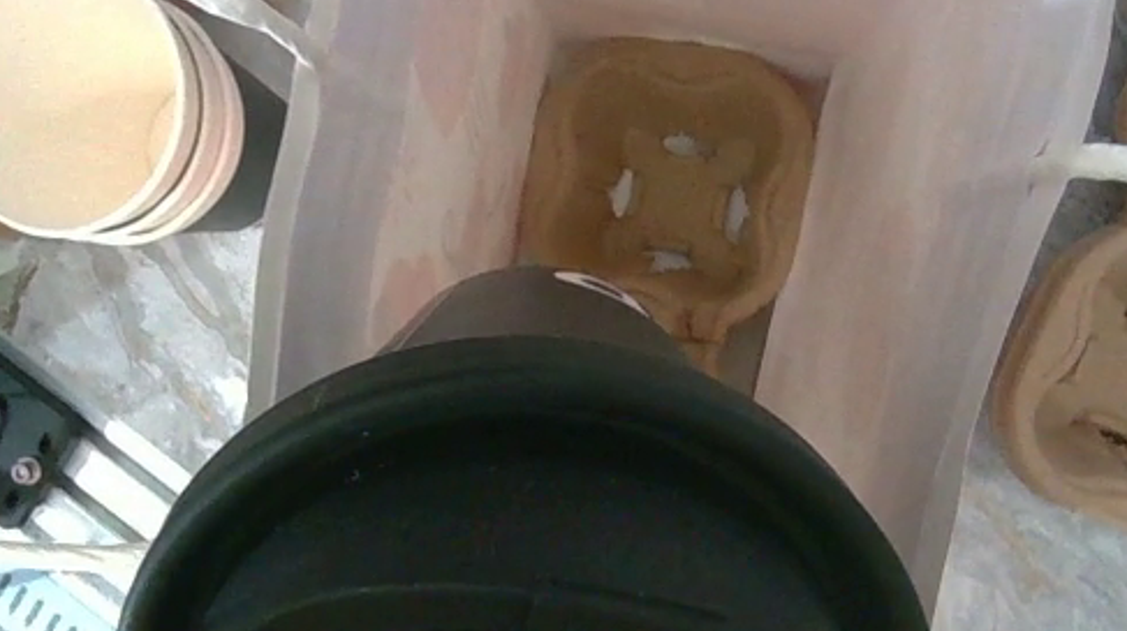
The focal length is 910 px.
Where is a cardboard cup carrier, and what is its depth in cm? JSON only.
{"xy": [681, 216], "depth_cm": 37.6}
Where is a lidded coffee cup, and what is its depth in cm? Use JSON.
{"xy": [531, 576], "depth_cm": 7.1}
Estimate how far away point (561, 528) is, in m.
0.076
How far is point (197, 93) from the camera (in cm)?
28.7
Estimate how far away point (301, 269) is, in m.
0.166
